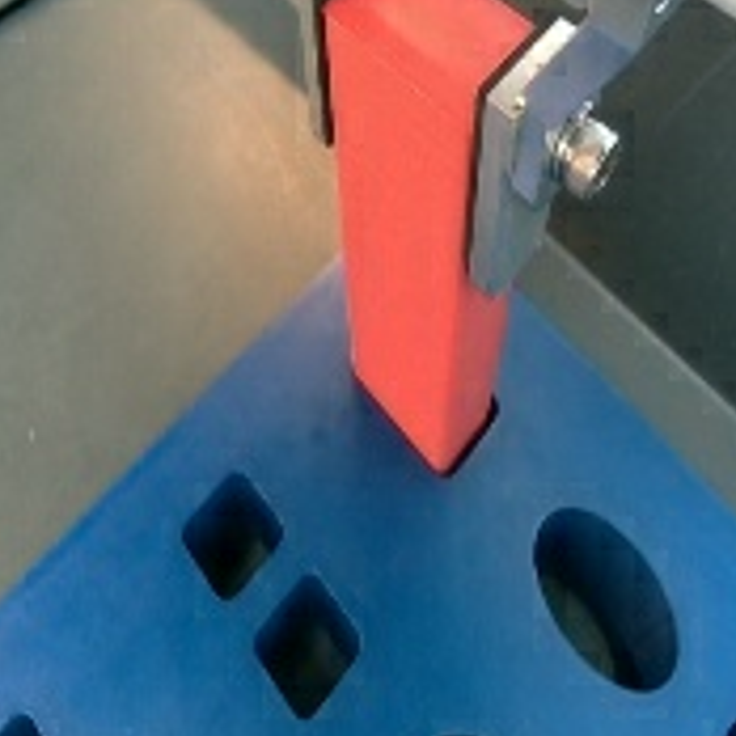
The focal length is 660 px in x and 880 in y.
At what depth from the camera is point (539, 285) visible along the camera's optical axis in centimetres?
28.7

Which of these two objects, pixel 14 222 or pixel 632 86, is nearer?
pixel 632 86

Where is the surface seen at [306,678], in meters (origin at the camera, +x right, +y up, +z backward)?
(-0.019, -0.074, -0.214)

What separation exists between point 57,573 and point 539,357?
0.153 meters

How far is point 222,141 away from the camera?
0.312m

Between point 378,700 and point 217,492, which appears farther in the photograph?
point 217,492

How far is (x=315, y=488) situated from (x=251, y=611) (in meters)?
0.030

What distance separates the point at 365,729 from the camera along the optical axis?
0.172m

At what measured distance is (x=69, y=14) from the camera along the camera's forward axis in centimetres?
34.0

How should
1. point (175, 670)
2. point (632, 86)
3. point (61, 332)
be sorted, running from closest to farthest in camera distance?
1. point (175, 670)
2. point (632, 86)
3. point (61, 332)

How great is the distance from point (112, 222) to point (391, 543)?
18.1 cm

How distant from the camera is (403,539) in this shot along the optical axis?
7.40 inches

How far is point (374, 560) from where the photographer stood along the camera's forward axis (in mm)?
185

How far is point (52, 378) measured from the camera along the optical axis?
0.866 ft

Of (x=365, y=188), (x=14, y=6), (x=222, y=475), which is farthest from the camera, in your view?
(x=14, y=6)

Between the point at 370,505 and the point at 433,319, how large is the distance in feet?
0.182

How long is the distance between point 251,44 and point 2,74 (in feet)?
0.402

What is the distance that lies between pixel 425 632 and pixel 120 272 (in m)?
0.181

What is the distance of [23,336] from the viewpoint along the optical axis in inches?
10.66

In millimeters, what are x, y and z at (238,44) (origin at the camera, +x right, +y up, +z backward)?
(-67, 126, -336)

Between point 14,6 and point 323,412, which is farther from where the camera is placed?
point 14,6

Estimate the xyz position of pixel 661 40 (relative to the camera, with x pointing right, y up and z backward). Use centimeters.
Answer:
(11.0, 9.2, -23.8)

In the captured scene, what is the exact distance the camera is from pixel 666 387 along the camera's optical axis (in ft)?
0.890
